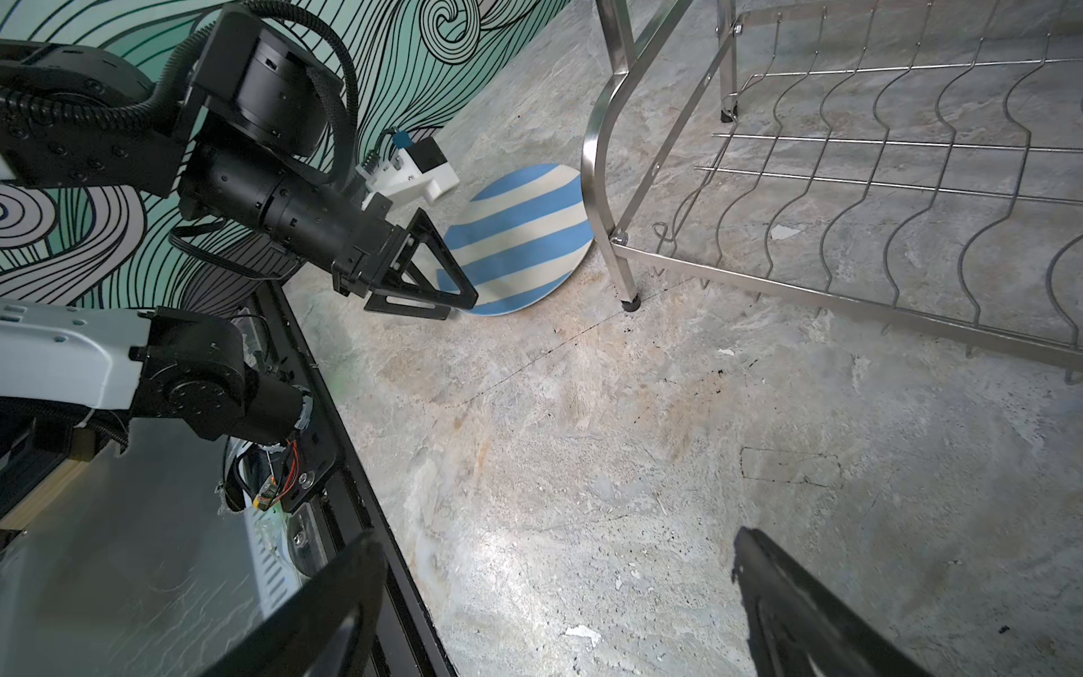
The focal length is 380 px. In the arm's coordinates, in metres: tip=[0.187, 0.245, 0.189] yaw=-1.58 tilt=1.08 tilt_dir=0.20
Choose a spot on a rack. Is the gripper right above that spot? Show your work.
Rack: pixel (885, 193)
Where the gripper would land: (657, 576)
Error right in the picture: about 0.213 m
Error up in the picture: about 0.236 m
Picture right, in the arm's axes = (cos(yaw), sin(yaw)) = (cos(-1.58), sin(-1.58)) = (-0.009, -1.000)
Picture up, in the arm's axes = (-sin(yaw), cos(yaw)) = (1.000, -0.009)
Move = error right * picture right + error up * picture up = 0.213 * (-0.009, -1.000) + 0.236 * (1.000, -0.009) = (0.234, -0.215) m
Target = tip + move = (0.187, 0.245) + (0.234, -0.215) = (0.421, 0.030) m
Length of the move = sqrt(0.234^2 + (-0.215)^2) = 0.318 m
Lined up (within 0.02 m)? 0.318 >= 0.02, so no
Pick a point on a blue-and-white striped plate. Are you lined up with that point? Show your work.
Blue-and-white striped plate: pixel (520, 236)
Where the gripper would land: (657, 576)
Error right in the picture: about -0.106 m
Error up in the picture: about 0.316 m
Picture right, in the arm's axes = (cos(yaw), sin(yaw)) = (cos(-1.58), sin(-1.58)) = (-0.009, -1.000)
Picture up, in the arm's axes = (-sin(yaw), cos(yaw)) = (1.000, -0.009)
Move = error right * picture right + error up * picture up = -0.106 * (-0.009, -1.000) + 0.316 * (1.000, -0.009) = (0.317, 0.103) m
Target = tip + move = (0.187, 0.245) + (0.317, 0.103) = (0.504, 0.348) m
Length of the move = sqrt(0.317^2 + 0.103^2) = 0.333 m
Lined up (within 0.02 m)? 0.333 >= 0.02, so no
